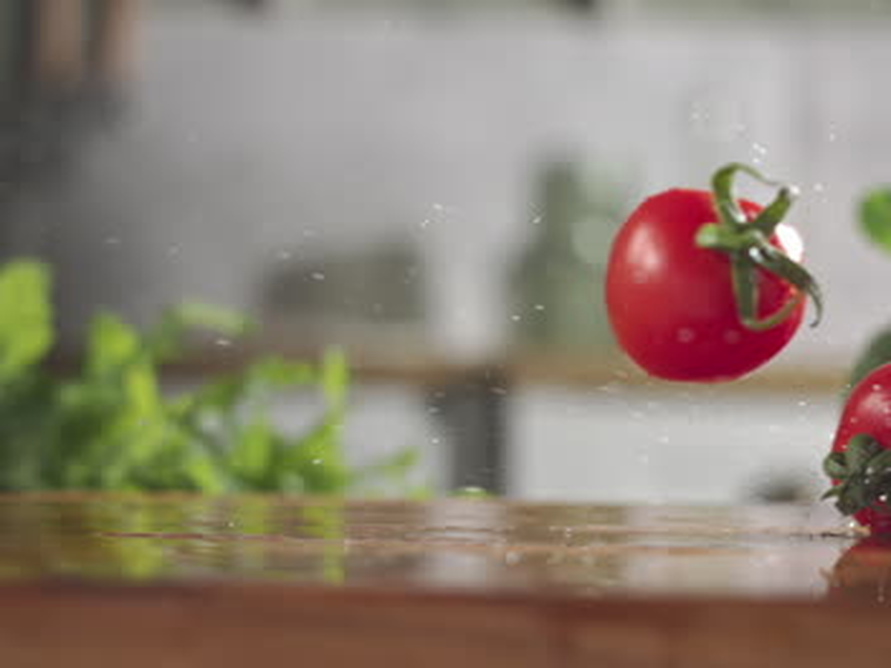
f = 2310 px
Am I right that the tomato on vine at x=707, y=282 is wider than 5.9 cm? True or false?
False
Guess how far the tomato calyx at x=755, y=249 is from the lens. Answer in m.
0.462 m
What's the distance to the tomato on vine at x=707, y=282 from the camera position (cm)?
46.9 cm
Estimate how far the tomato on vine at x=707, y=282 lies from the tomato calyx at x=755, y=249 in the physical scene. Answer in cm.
1.3 cm
